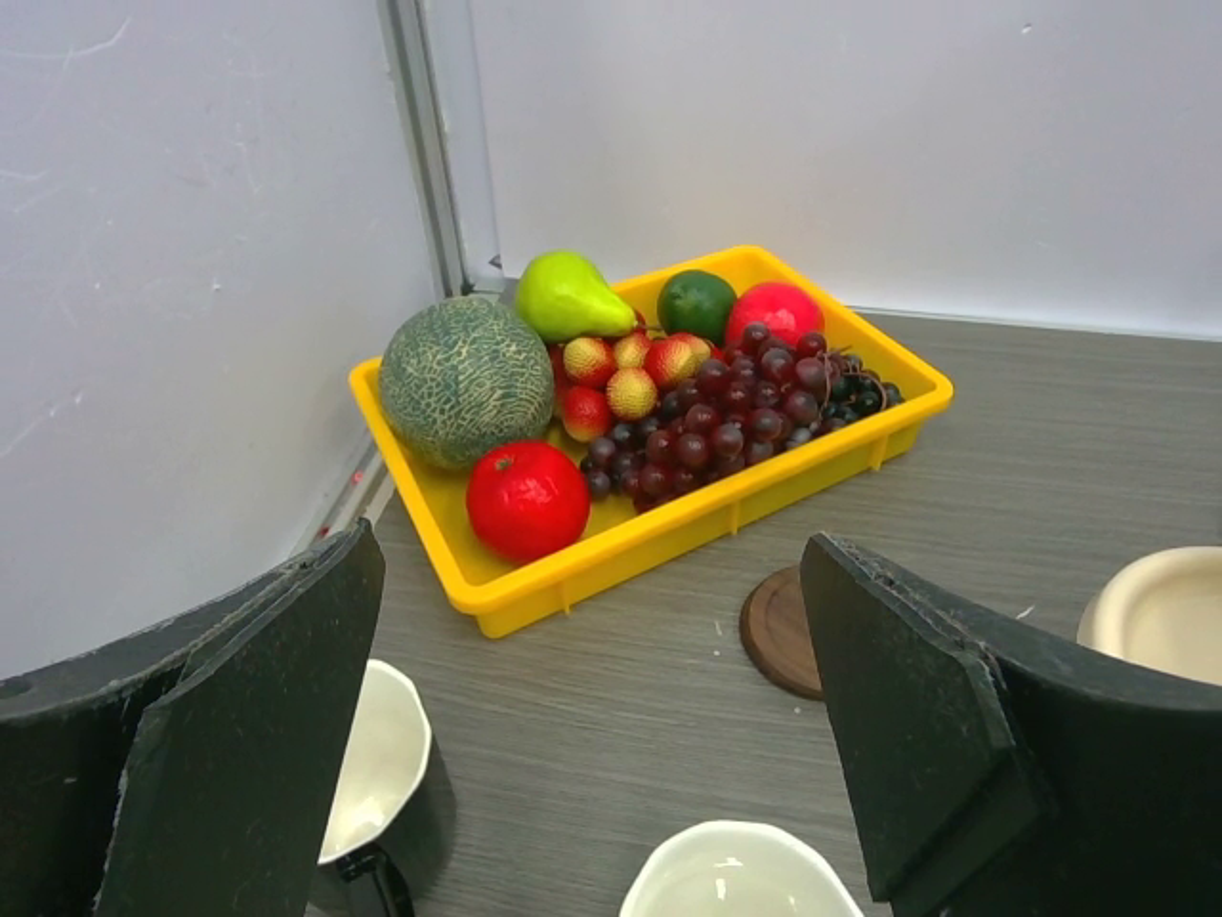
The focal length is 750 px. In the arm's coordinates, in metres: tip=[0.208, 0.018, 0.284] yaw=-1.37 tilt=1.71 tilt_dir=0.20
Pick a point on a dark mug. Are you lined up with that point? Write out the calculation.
Dark mug: at (388, 839)
Spot straight below the gripper: below the picture
Gap right in the picture ≈ -0.085 m
Gap up in the picture ≈ 0.014 m
Picture right, in the arm's axes = (cos(yaw), sin(yaw)) = (cos(-1.37), sin(-1.37)) = (0.199, -0.980)
Picture up, in the arm's axes = (-sin(yaw), cos(yaw)) = (0.980, 0.199)
Move = gap right × picture right + gap up × picture up = -0.085 × (0.199, -0.980) + 0.014 × (0.980, 0.199) = (-0.003, 0.086) m
Goal = tip + move = (0.208, 0.018) + (-0.003, 0.086) = (0.205, 0.104) m
Length of the move = √((-0.003)² + 0.086²) = 0.086 m
Lined up (within 0.02 m)? 0.086 ≥ 0.02, so no
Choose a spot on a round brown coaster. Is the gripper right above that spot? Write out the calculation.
Round brown coaster: at (774, 631)
Spot straight below the gripper: below the picture
Gap right in the picture ≈ 0.093 m
Gap up in the picture ≈ 0.157 m
Picture right, in the arm's axes = (cos(yaw), sin(yaw)) = (cos(-1.37), sin(-1.37)) = (0.199, -0.980)
Picture up, in the arm's axes = (-sin(yaw), cos(yaw)) = (0.980, 0.199)
Move = gap right × picture right + gap up × picture up = 0.093 × (0.199, -0.980) + 0.157 × (0.980, 0.199) = (0.172, -0.060) m
Goal = tip + move = (0.208, 0.018) + (0.172, -0.060) = (0.380, -0.042) m
Length of the move = √(0.172² + (-0.060)²) = 0.182 m
Lined up (within 0.02 m)? 0.182 ≥ 0.02, so no
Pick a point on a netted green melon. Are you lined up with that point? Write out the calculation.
Netted green melon: at (464, 377)
Spot straight below the gripper: below the picture
Gap right in the picture ≈ -0.090 m
Gap up in the picture ≈ 0.286 m
Picture right, in the arm's axes = (cos(yaw), sin(yaw)) = (cos(-1.37), sin(-1.37)) = (0.199, -0.980)
Picture up, in the arm's axes = (-sin(yaw), cos(yaw)) = (0.980, 0.199)
Move = gap right × picture right + gap up × picture up = -0.090 × (0.199, -0.980) + 0.286 × (0.980, 0.199) = (0.262, 0.145) m
Goal = tip + move = (0.208, 0.018) + (0.262, 0.145) = (0.470, 0.163) m
Length of the move = √(0.262² + 0.145²) = 0.299 m
Lined up (within 0.02 m)? 0.299 ≥ 0.02, so no
